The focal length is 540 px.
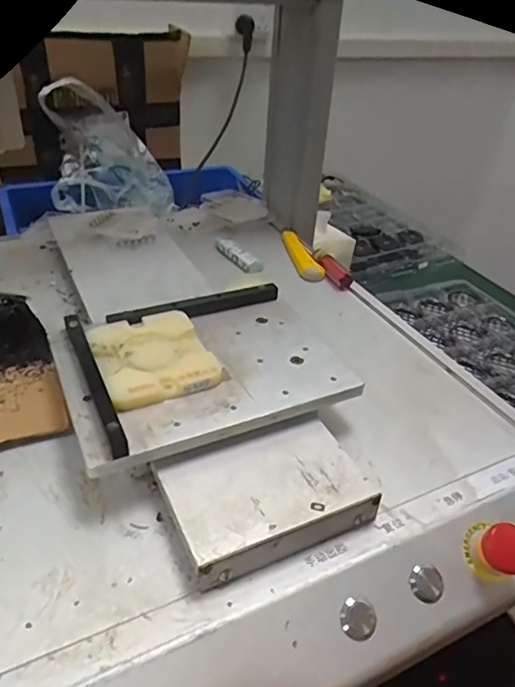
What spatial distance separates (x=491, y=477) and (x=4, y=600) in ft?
1.019

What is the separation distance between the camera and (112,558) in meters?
0.309

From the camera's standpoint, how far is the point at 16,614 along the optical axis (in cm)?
27.9

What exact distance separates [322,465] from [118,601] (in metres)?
0.142

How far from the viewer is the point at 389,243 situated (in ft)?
3.076

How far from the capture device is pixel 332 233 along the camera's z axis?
30.71 inches

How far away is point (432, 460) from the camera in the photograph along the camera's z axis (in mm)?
377

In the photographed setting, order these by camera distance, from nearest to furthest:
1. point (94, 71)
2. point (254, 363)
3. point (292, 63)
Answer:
point (254, 363)
point (292, 63)
point (94, 71)

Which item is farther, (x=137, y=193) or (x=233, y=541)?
(x=137, y=193)

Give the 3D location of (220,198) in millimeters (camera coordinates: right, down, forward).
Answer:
(-50, -194, 719)

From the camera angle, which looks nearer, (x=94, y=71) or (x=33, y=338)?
(x=33, y=338)

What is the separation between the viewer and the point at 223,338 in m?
0.422

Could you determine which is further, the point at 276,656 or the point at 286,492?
the point at 286,492

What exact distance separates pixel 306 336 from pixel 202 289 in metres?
0.131

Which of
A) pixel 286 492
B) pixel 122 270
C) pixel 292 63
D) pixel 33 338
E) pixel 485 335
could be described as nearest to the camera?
pixel 286 492

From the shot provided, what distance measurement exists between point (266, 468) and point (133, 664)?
0.420 ft

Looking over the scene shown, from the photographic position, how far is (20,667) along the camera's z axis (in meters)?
0.259

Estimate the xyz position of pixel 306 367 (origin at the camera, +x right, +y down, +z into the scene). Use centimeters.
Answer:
(3.6, 1.8, 39.9)

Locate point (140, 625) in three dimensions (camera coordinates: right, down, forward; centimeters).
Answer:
(-6.1, 14.6, 27.8)

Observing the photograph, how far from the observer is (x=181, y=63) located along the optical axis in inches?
36.08

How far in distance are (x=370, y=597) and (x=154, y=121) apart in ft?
2.997

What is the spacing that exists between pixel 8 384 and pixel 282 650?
0.274 metres

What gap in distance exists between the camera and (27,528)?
0.321 meters
